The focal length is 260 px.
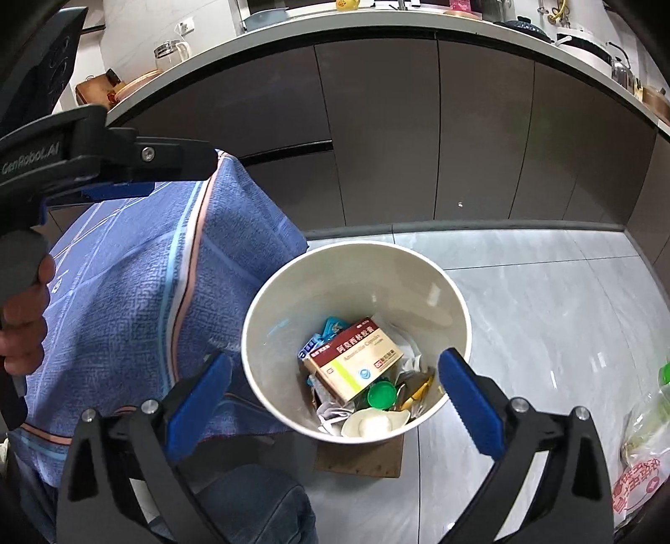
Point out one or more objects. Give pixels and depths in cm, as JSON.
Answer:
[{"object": "bin", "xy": [268, 318], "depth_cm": 24.9}]

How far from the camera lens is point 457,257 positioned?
847mm

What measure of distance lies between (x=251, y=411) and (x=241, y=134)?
29.92 inches

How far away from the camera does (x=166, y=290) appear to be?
143 mm

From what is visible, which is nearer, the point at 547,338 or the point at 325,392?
the point at 325,392

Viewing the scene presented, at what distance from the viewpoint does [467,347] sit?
0.170m

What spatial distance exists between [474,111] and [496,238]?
509 mm

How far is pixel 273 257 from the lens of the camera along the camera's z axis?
0.272 m

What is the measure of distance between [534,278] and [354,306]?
78.7cm

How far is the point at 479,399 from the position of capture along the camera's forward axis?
72 millimetres

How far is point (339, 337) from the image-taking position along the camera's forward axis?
312 mm

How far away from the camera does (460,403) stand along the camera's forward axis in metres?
0.086

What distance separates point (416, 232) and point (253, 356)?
0.879 m

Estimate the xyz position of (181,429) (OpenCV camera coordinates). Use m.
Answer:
(-0.051, 0.050, 0.063)

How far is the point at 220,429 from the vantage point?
0.216 meters

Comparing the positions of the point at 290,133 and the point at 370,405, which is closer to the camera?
the point at 370,405

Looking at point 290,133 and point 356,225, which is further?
point 356,225

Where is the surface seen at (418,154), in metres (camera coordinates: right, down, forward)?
(0.255, -0.388, 0.710)
